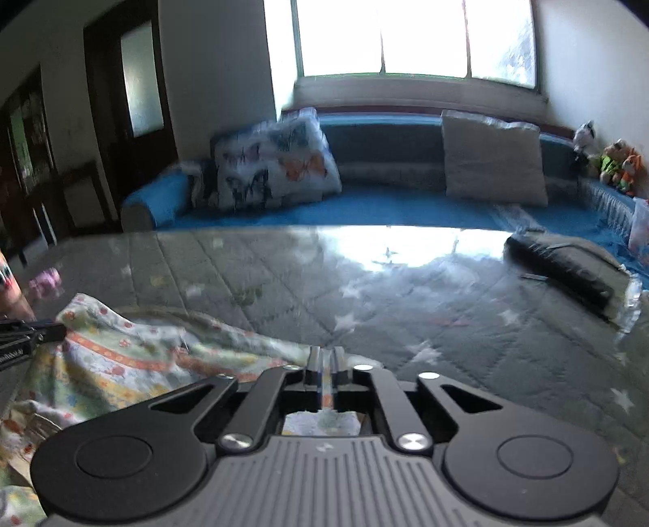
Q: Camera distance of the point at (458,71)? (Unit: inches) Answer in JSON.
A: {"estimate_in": 73.1}
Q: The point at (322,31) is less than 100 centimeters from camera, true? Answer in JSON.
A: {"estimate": false}
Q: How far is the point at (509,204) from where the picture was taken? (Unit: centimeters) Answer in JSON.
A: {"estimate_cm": 134.6}
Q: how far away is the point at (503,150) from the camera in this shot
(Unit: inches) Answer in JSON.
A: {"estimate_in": 51.3}
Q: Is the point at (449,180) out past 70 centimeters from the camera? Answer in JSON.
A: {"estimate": true}
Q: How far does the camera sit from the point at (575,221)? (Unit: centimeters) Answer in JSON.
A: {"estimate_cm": 113.4}
